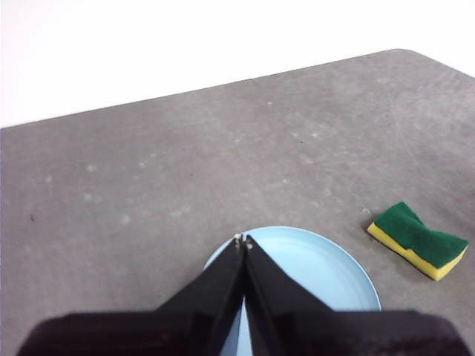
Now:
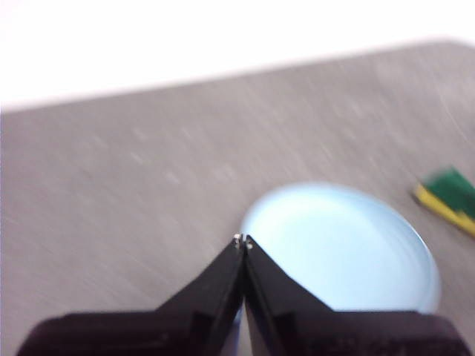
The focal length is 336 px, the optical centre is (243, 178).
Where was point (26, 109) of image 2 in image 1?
out of view
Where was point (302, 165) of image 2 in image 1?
[261, 200]
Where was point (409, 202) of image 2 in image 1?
[363, 238]
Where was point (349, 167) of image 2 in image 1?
[307, 201]
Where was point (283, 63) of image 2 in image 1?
[242, 78]
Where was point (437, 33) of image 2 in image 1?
[393, 45]
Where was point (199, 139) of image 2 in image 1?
[155, 170]
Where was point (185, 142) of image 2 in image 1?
[141, 175]
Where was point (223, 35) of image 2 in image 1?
[180, 53]
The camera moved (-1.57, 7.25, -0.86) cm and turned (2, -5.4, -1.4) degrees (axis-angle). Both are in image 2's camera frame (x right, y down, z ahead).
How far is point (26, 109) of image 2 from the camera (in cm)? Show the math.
In image 1: out of view, so can't triangulate
Depth ≈ 66.1 cm
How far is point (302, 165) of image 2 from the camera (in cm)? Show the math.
In image 1: (261, 200)
Lens distortion: small
Without the rotation = (261, 200) rotated by (-2, 5.4, 1.4) degrees = (292, 213)
Disparity in y = 213 - 165 = 48 px
Pixels from centre = 213 - 178 = 35 px
Depth = (focal length × move down - pixels from centre × move ahead) / disparity = (336 × 7.25 - 35 × (-0.86)) / 48 = (2436 - (-30.1)) / 48 = 2466.1 / 48 = 51.4 cm
